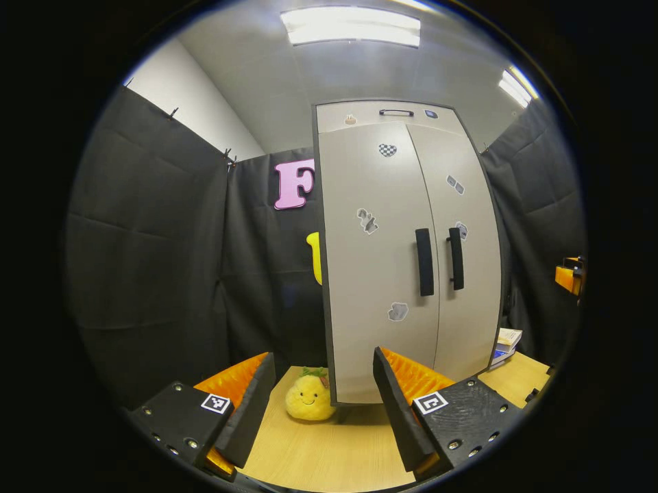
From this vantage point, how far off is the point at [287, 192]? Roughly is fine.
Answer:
1176 mm
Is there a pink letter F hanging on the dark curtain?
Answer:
Yes, a pink letter F is hanging on the dark curtain.
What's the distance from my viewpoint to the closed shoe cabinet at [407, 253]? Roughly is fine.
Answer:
455 mm
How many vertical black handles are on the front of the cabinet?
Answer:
Two
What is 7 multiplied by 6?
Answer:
42
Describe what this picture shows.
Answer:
A fisheye view shows a pale two-door cabinet with stickers and black handles on a wooden table, with a smiling yellow plush toy beside it, dark curtains behind, and gripper fingers in front.
